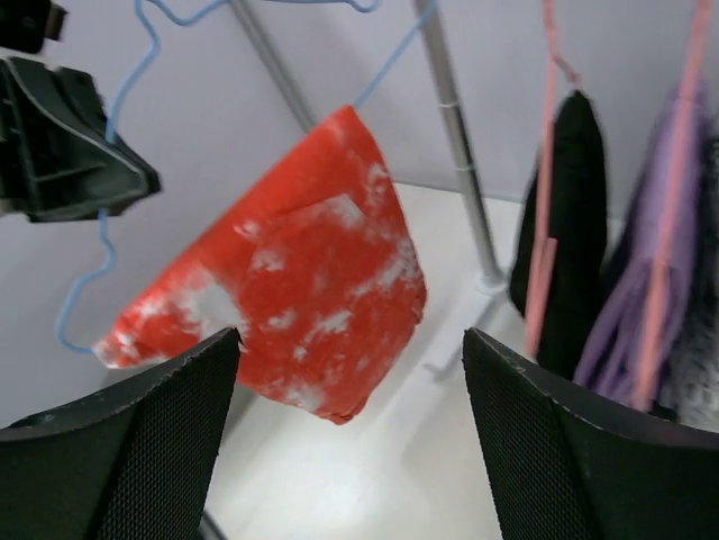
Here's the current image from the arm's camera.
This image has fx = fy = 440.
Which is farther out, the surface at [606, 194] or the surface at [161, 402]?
The surface at [606, 194].
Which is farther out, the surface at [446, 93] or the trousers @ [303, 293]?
The surface at [446, 93].
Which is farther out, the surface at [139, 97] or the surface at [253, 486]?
The surface at [139, 97].
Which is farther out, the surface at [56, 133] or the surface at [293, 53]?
The surface at [293, 53].
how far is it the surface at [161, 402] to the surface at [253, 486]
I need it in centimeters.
63.7 centimetres.
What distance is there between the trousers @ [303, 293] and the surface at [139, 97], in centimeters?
62.8 centimetres.
